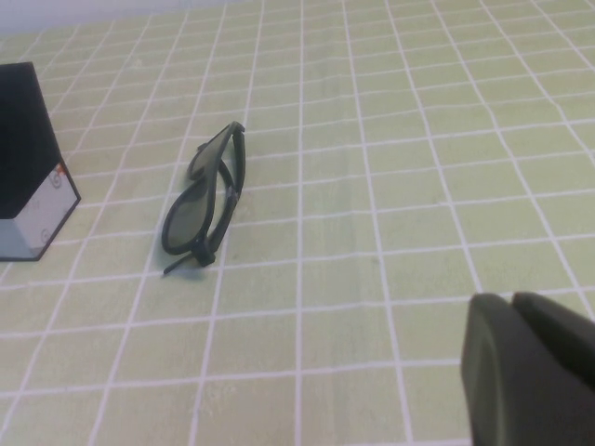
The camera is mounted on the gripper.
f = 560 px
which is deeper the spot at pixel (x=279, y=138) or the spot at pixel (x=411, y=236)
The spot at pixel (x=279, y=138), it's more distant.
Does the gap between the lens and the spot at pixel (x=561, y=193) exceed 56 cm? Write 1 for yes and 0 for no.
0
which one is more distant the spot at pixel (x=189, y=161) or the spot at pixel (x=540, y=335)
The spot at pixel (x=189, y=161) is deeper.
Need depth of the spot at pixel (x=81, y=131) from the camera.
50.9 cm from the camera.
